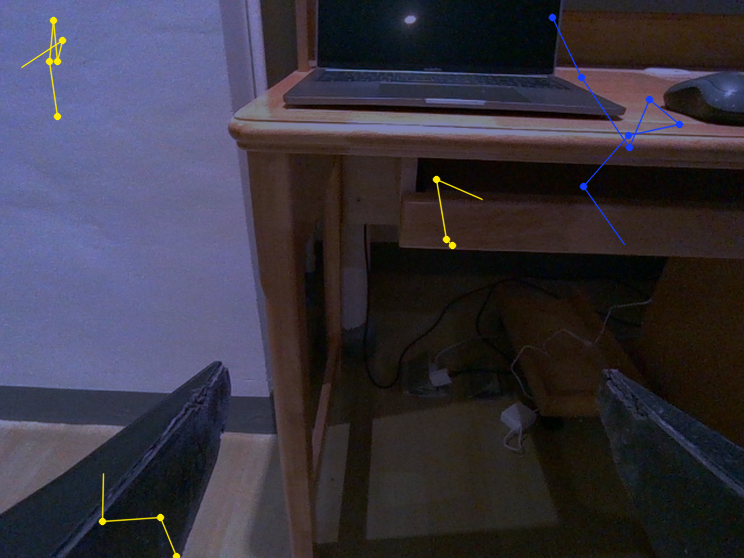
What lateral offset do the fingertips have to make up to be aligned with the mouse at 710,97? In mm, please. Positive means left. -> -285
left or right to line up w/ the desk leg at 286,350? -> left
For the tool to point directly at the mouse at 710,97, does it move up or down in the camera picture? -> up
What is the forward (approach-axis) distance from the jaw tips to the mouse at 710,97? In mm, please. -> 347
